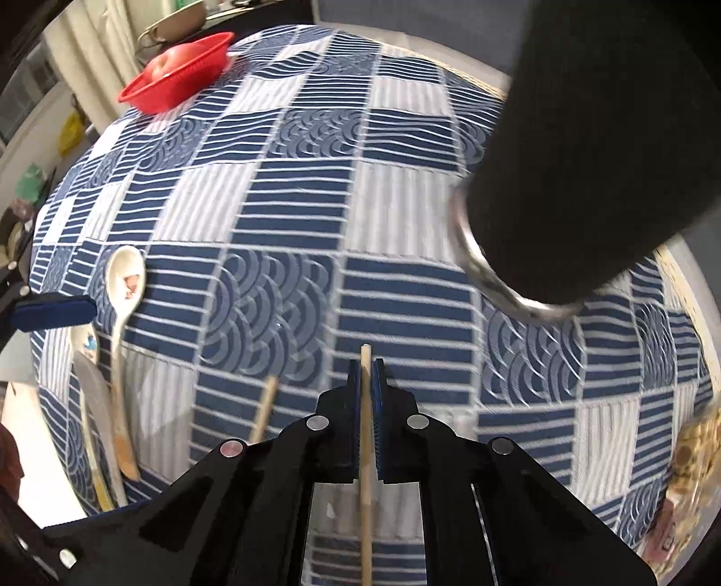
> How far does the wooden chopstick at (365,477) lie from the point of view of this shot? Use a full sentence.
In this image, the depth of the wooden chopstick at (365,477) is roughly 11.1 cm.
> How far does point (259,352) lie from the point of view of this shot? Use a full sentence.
In this image, the depth of point (259,352) is roughly 13.4 cm.
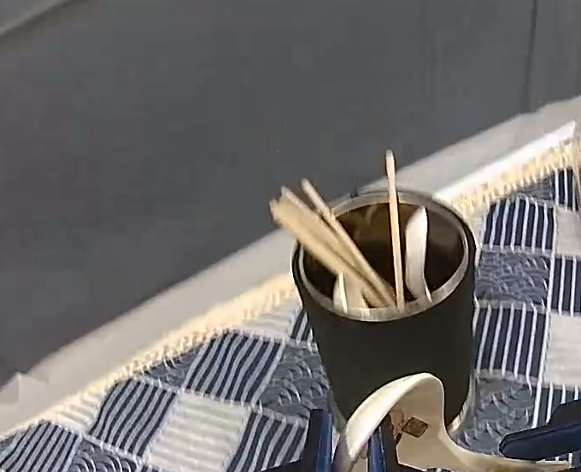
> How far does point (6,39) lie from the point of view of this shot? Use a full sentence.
In this image, the depth of point (6,39) is roughly 34.4 cm.
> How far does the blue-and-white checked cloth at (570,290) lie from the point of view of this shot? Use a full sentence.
In this image, the depth of the blue-and-white checked cloth at (570,290) is roughly 43.3 cm.
